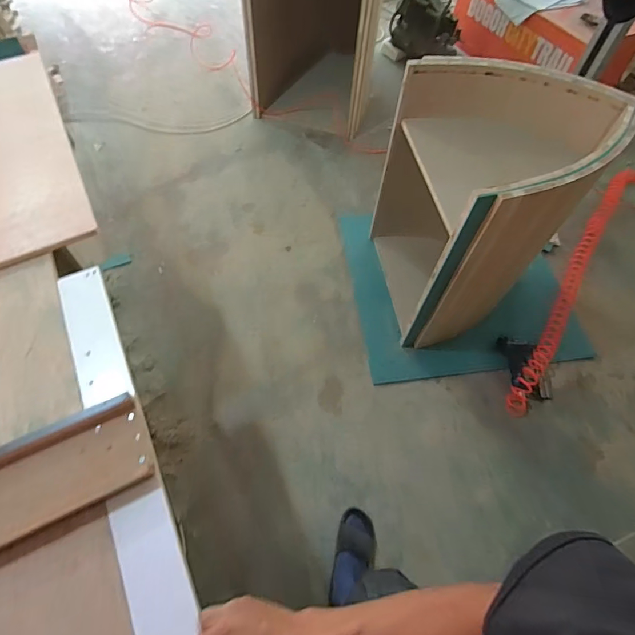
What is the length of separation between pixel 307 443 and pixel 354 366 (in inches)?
13.02

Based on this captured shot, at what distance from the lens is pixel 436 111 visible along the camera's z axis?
131.2cm

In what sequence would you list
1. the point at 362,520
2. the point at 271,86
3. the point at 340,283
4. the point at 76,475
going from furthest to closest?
the point at 271,86 → the point at 340,283 → the point at 362,520 → the point at 76,475

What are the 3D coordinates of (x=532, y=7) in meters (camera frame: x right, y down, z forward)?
(1.167, -1.687, 2.132)

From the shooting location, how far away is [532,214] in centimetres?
103.4

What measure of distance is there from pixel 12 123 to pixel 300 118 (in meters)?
1.474

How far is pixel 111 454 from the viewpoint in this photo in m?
0.709

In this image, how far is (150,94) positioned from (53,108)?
1510 millimetres

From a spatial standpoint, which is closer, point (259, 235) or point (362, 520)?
point (362, 520)

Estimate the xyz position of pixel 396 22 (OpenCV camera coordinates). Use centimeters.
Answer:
(47.7, -178.0, 235.6)

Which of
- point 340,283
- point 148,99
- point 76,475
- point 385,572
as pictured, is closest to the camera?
point 76,475

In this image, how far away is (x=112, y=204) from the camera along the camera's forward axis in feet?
6.585

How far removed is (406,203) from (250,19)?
114.3 centimetres

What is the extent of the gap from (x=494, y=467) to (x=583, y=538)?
48.15 inches

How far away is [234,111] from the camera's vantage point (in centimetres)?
232.4

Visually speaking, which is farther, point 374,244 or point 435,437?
point 374,244

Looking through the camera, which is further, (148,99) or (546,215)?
(148,99)

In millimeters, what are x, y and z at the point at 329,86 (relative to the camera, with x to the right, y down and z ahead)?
(60, -1169, 2000)

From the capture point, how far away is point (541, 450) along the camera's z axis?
155.3 centimetres

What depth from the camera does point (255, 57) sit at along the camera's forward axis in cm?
192.7

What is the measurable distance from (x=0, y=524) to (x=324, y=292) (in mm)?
1327

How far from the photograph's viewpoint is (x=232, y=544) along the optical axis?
136.4 cm

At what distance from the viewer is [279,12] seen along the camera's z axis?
1.742 metres
